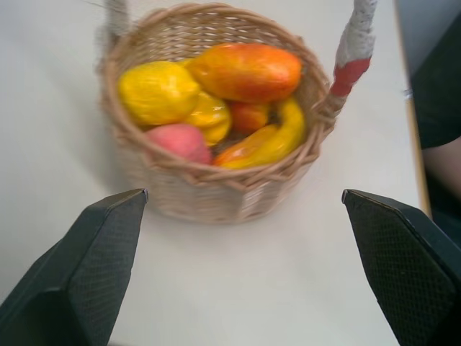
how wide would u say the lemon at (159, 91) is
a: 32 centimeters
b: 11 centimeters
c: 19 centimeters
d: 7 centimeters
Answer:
d
